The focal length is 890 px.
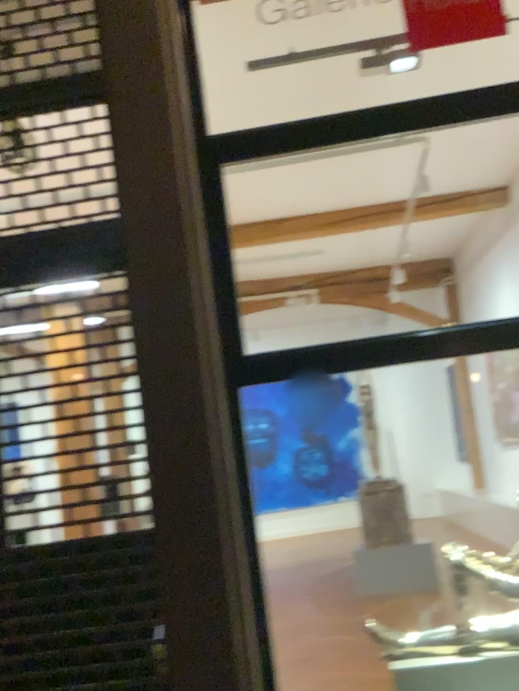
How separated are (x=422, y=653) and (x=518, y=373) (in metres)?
1.05

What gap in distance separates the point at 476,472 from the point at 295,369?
2.35ft

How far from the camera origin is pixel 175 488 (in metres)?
2.97

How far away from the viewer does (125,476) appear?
317cm

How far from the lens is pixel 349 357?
10.3 ft

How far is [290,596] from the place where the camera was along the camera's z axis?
10.1 ft

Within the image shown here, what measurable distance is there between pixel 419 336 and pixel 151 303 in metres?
0.95

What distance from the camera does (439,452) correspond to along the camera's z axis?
3.09 meters

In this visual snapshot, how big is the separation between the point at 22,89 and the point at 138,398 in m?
1.29

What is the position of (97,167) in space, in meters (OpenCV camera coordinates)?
(-0.59, -0.65, 3.21)

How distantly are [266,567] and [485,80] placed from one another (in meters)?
1.90

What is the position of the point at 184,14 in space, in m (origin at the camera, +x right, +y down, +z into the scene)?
(-0.28, -1.23, 3.26)

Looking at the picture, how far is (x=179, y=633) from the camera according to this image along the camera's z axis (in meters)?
2.91

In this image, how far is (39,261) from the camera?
330cm

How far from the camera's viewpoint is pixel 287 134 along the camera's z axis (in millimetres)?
3258

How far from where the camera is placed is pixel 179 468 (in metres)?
2.98

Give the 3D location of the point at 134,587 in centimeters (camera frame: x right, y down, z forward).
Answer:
(-43, 83, 309)
